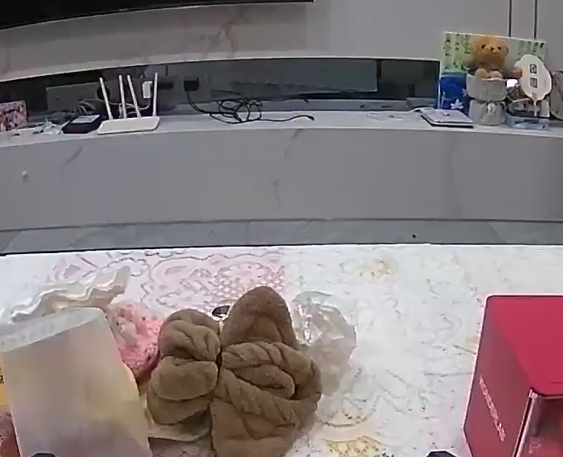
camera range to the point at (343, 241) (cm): 180
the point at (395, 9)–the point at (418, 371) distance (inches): 66
